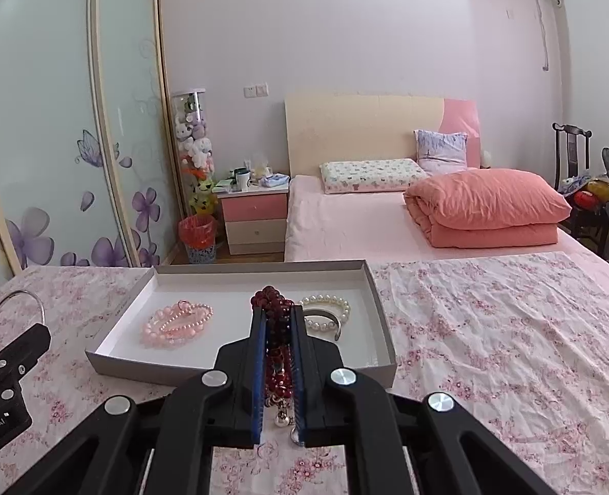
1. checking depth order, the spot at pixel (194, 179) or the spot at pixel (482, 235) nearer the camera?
spot at pixel (482, 235)
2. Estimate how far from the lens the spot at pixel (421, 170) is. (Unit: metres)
1.89
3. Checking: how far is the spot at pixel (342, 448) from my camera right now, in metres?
0.22
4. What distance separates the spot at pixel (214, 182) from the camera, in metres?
2.20
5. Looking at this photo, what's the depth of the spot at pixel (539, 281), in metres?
0.40
